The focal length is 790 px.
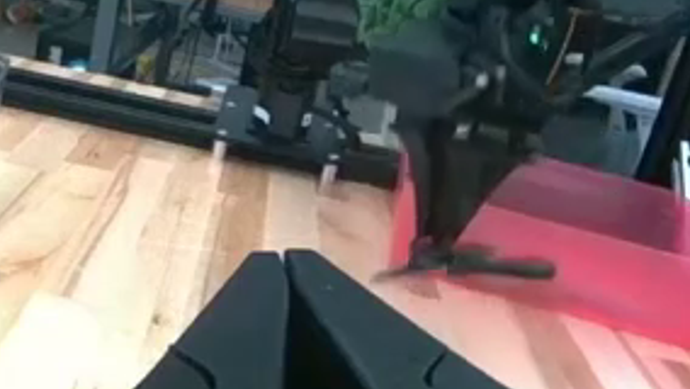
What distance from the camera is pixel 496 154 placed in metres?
0.469

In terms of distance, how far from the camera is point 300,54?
736 millimetres

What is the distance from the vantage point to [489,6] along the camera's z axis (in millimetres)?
452

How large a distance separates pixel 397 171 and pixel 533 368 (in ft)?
1.038

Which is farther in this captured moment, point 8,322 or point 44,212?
point 44,212

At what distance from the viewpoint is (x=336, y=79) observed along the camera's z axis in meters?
0.836

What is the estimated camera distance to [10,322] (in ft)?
1.423

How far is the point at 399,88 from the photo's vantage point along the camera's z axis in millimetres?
434

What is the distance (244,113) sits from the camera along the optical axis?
83.6cm

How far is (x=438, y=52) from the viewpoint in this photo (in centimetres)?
44.0

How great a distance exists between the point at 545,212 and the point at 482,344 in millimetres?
269

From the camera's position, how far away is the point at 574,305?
2.107 ft

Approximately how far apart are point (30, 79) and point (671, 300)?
65.4 centimetres

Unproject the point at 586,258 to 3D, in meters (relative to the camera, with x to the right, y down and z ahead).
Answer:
(0.176, 0.047, 0.625)

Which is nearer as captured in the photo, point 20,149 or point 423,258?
point 423,258

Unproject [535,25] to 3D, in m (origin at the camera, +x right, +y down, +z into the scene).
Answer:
(0.102, -0.093, 0.448)

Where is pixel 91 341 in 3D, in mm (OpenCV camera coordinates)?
(-145, 84, 438)

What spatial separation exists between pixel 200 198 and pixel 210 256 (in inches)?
4.32

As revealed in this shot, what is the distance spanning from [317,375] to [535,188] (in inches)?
29.12

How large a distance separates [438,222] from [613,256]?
0.187 m
